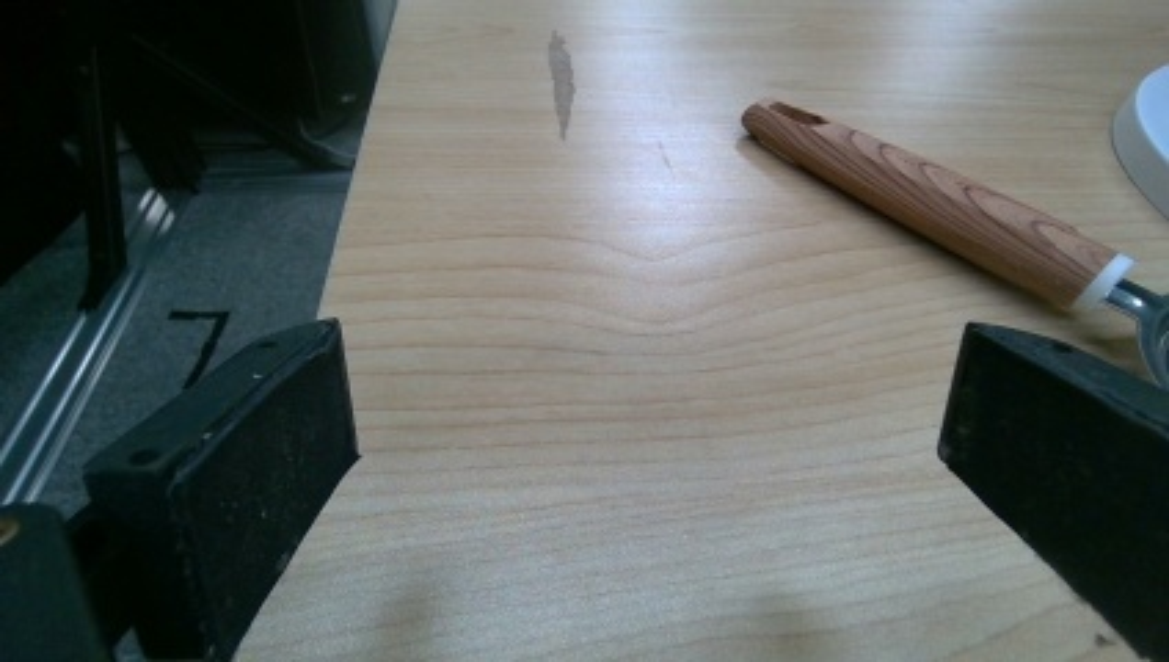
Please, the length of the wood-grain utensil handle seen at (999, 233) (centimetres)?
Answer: 12.0 centimetres
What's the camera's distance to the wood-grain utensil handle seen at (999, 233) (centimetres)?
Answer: 16.5 centimetres
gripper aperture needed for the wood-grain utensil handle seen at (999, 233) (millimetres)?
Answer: 20 millimetres
